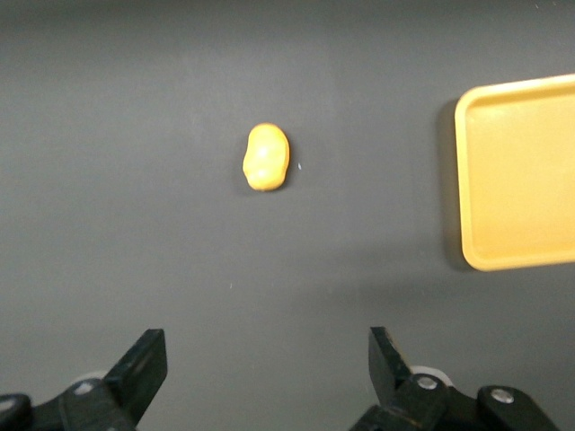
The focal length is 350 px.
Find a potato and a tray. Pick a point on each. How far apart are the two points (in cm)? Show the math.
Potato: at (267, 157), depth ≈ 48.2 cm
Tray: at (517, 171), depth ≈ 51.4 cm
Difference across the image ≈ 37.0 cm
Depth difference = 51.4 - 48.2 = 3.2 cm
Distance = sqrt(difference across the image^2 + depth difference^2) = sqrt(37.0^2 + 3.2^2) = 37.1 cm
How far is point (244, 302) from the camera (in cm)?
56.7
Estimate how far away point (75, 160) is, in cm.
54.3
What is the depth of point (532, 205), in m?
0.520
